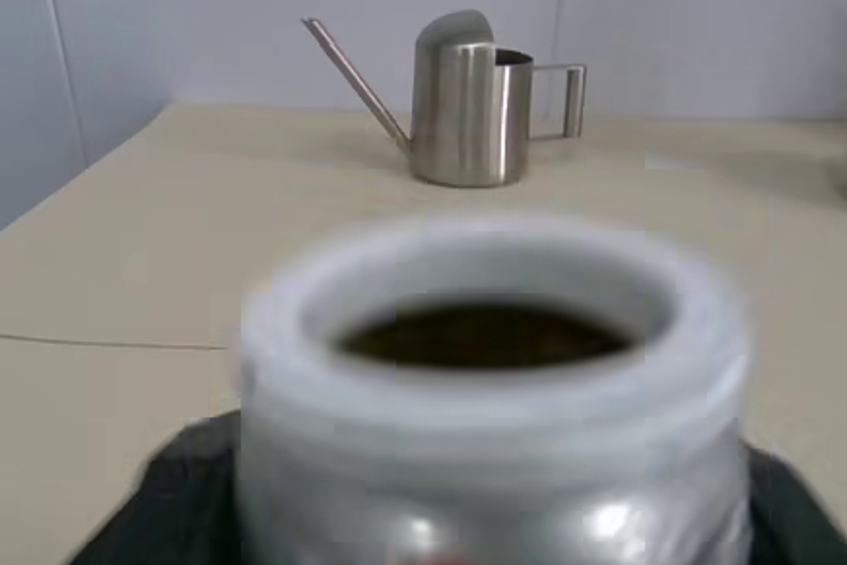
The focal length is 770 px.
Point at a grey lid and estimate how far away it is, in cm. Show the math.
Location: (463, 28)
Endpoints: (420, 33), (488, 26)
Size in pixels = sqrt((488 - 420)**2 + (33 - 26)**2) = 68 px
Actual size ~ 4.2 cm
Distance from the camera = focal length * actual size / size in pixels = 770 * 4.2 / 68 = 47.6 cm
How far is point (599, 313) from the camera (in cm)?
7.8
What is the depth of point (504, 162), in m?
0.478
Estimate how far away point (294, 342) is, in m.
0.069
